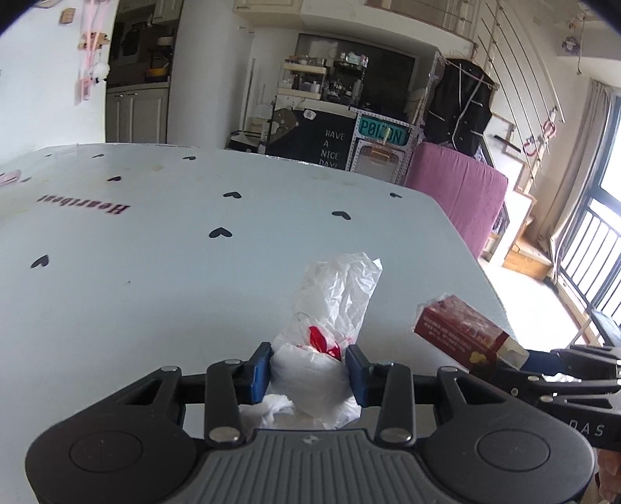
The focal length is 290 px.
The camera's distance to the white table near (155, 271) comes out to 0.23m.
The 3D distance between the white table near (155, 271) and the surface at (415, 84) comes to 2.40m.
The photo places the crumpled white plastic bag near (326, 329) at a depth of 0.14m.
